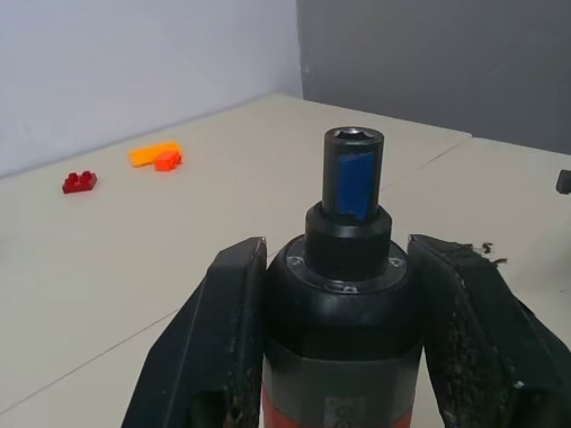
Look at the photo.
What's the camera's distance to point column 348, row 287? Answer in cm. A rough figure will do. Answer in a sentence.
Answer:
From the lens, point column 348, row 287 is about 8 centimetres away.
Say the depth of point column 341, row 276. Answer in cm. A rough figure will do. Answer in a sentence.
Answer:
Relative to the camera, point column 341, row 276 sits at a depth of 8 centimetres.
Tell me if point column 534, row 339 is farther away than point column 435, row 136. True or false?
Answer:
False.
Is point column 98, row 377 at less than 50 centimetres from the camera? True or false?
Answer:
True.
